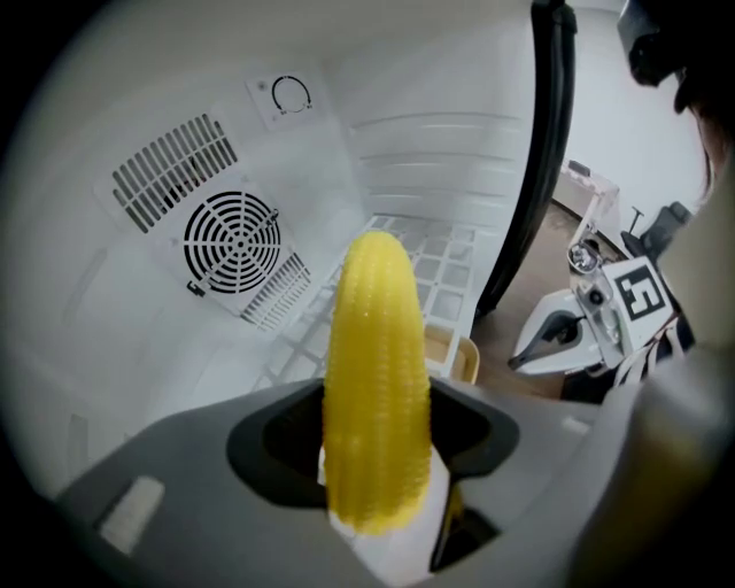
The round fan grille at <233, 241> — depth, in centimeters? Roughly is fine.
Roughly 11 centimeters.
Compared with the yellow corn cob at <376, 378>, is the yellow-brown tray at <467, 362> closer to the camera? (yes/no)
No.
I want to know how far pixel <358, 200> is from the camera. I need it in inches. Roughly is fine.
Roughly 9 inches.
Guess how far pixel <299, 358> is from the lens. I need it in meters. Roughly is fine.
Roughly 0.15 meters.
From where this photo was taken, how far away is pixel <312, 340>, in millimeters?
Roughly 154 millimeters.
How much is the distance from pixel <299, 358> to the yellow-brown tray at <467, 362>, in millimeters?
Roughly 228 millimeters.
